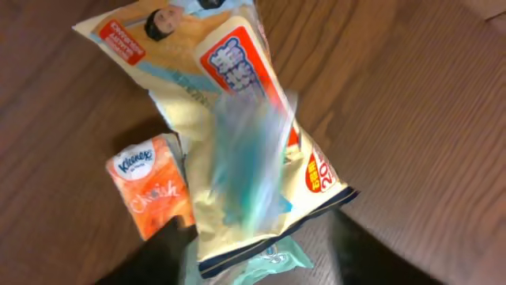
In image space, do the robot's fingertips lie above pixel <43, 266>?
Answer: yes
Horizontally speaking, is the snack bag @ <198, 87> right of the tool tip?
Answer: no
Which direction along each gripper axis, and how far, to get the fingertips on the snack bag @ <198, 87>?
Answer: left: 39 mm, up: 29 mm, forward: 116 mm
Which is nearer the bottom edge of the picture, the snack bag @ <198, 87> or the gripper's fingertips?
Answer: the gripper's fingertips
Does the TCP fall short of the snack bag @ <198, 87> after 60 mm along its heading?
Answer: yes
